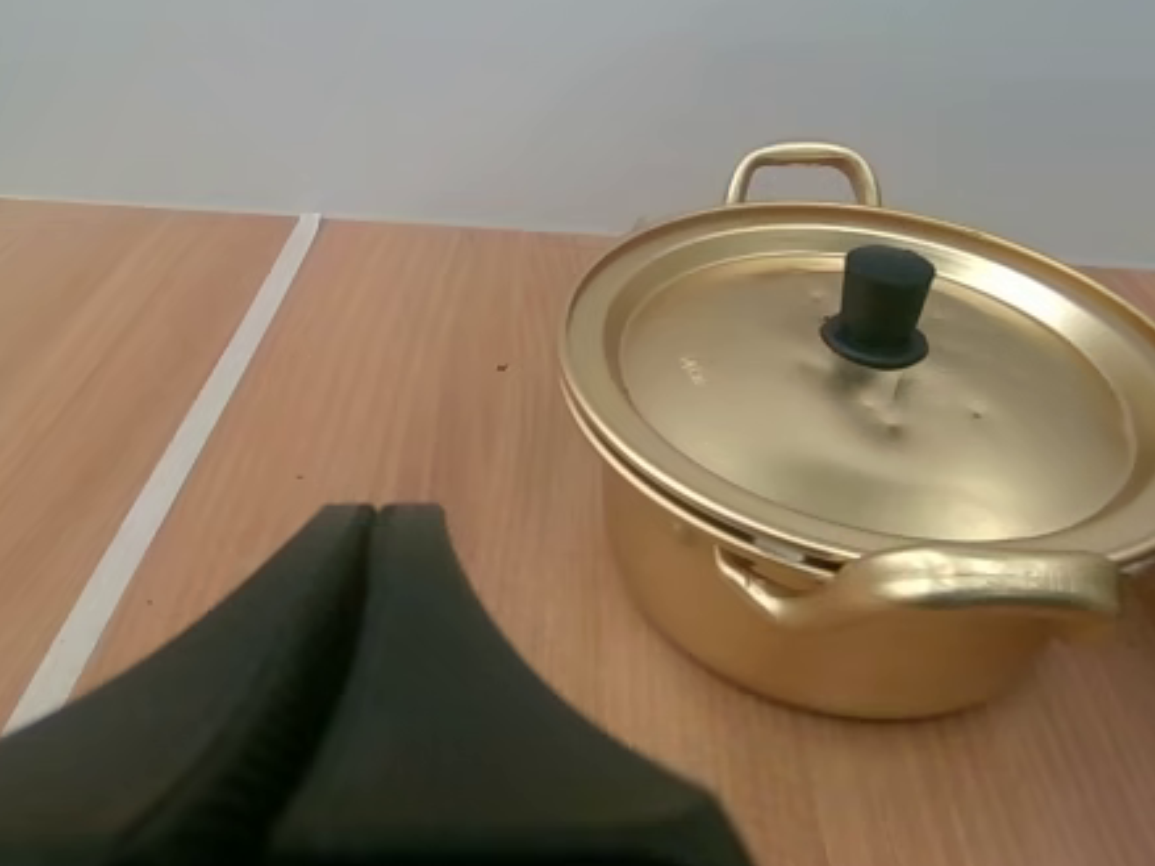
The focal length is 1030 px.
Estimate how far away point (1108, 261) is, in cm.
47.6
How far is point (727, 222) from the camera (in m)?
0.344
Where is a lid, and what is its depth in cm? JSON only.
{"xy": [940, 382], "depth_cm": 26.4}
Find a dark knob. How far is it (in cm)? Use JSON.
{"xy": [887, 282], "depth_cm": 26.0}
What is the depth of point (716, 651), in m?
0.267
